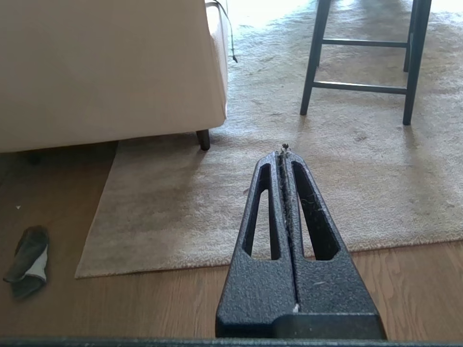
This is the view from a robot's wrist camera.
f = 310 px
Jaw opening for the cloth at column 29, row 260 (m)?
0.098 m.
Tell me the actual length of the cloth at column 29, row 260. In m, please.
0.208 m.
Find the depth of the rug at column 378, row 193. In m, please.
0.921 m.
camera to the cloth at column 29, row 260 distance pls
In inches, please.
33.3 in.
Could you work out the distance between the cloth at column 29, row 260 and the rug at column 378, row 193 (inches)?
39.7 in.
